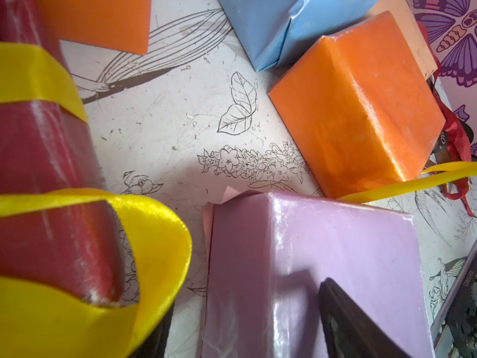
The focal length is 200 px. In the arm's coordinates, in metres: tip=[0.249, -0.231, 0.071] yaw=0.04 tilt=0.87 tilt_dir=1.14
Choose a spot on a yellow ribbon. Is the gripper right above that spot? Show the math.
Yellow ribbon: at (15, 72)
Where the gripper would land: (247, 289)
Offset right in the image ≈ -0.089 m
Offset up in the image ≈ 0.071 m
Image right, in the arm's axes = (cos(yaw), sin(yaw)) = (cos(0.04), sin(0.04)) = (0.999, 0.040)
Image up, in the arm's axes = (-sin(yaw), cos(yaw)) = (-0.040, 0.999)
Move = offset right × image right + offset up × image up = -0.089 × (0.999, 0.040) + 0.071 × (-0.040, 0.999) = (-0.092, 0.067) m
Goal = tip + move = (0.249, -0.231) + (-0.092, 0.067) = (0.157, -0.164) m
Length of the move = √((-0.092)² + 0.067²) = 0.114 m
Lined up (within 0.02 m)? 0.114 ≥ 0.02, so no
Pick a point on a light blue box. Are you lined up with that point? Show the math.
Light blue box: at (278, 27)
Where the gripper would land: (247, 289)
Offset right in the image ≈ 0.033 m
Offset up in the image ≈ 0.177 m
Image right, in the arm's axes = (cos(yaw), sin(yaw)) = (cos(0.04), sin(0.04)) = (0.999, 0.040)
Image up, in the arm's axes = (-sin(yaw), cos(yaw)) = (-0.040, 0.999)
Move = offset right × image right + offset up × image up = 0.033 × (0.999, 0.040) + 0.177 × (-0.040, 0.999) = (0.026, 0.178) m
Goal = tip + move = (0.249, -0.231) + (0.026, 0.178) = (0.275, -0.053) m
Length of the move = √(0.026² + 0.178²) = 0.180 m
Lined up (within 0.02 m)? 0.180 ≥ 0.02, so no
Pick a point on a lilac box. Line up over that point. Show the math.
Lilac box: at (288, 240)
Where the gripper would land: (247, 289)
Offset right in the image ≈ 0.013 m
Offset up in the image ≈ 0.021 m
Image right, in the arm's axes = (cos(yaw), sin(yaw)) = (cos(0.04), sin(0.04)) = (0.999, 0.040)
Image up, in the arm's axes = (-sin(yaw), cos(yaw)) = (-0.040, 0.999)
Move = offset right × image right + offset up × image up = 0.013 × (0.999, 0.040) + 0.021 × (-0.040, 0.999) = (0.012, 0.021) m
Goal = tip + move = (0.249, -0.231) + (0.012, 0.021) = (0.261, -0.210) m
Length of the move = √(0.012² + 0.021²) = 0.024 m
Lined up already (within 0.02 m)? 0.024 ≥ 0.02, so no
